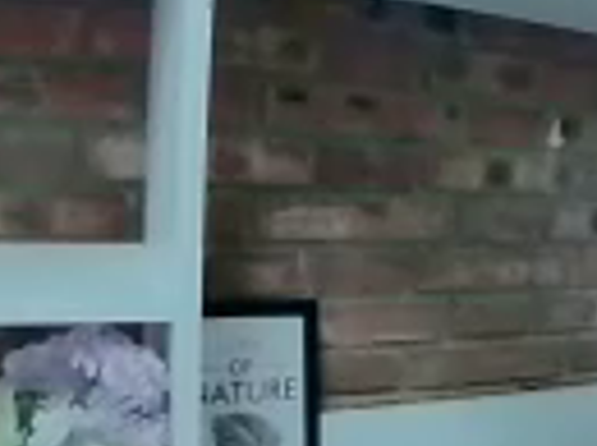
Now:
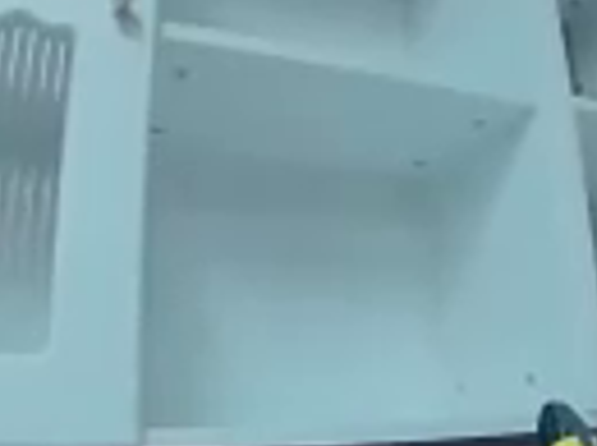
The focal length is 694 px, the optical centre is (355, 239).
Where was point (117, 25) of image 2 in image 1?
out of view
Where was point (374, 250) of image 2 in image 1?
out of view
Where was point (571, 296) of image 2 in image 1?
out of view
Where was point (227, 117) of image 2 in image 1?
out of view
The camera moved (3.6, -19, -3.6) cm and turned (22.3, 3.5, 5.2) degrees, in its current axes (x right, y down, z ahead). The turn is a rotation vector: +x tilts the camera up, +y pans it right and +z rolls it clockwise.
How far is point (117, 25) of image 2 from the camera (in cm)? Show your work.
Same point in image 1: out of view, so can't triangulate
Depth by eye ~ 50.2 cm
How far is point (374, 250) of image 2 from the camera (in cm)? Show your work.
Same point in image 1: out of view, so can't triangulate
Depth by eye ~ 84.1 cm
